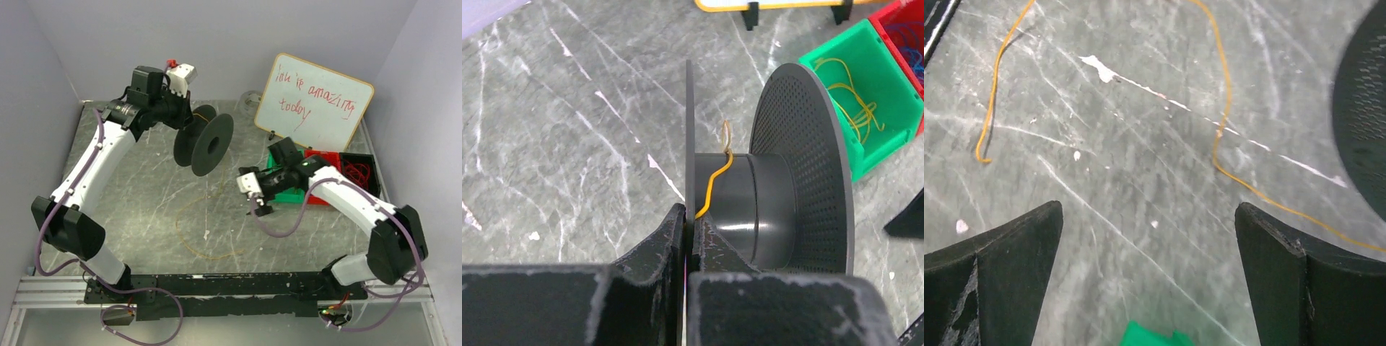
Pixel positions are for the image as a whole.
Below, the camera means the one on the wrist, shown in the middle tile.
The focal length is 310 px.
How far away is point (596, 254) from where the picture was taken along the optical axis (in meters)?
0.412

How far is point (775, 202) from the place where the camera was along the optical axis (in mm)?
176

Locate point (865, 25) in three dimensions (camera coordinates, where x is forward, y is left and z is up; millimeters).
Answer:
(400, -229, 195)

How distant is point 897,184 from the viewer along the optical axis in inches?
18.25

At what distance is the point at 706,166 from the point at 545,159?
31.7 cm

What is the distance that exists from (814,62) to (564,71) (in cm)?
34.1

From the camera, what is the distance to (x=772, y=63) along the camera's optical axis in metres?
0.467

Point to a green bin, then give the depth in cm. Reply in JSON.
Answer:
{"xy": [871, 108], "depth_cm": 46.5}

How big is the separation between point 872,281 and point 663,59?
445 mm

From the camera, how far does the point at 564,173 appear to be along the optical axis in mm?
420

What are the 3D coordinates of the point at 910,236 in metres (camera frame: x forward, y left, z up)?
(0.243, -0.176, -0.052)

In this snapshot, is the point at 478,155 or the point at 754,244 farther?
the point at 478,155

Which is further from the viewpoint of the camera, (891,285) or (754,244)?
(891,285)

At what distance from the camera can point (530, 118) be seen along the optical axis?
0.424 meters

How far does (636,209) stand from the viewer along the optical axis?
0.423m

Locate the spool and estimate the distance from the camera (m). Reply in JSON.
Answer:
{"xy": [776, 195], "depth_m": 0.176}

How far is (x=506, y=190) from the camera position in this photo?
1.347ft

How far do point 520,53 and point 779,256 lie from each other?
436 millimetres

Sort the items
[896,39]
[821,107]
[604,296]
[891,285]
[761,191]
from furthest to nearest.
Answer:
[896,39]
[891,285]
[761,191]
[821,107]
[604,296]
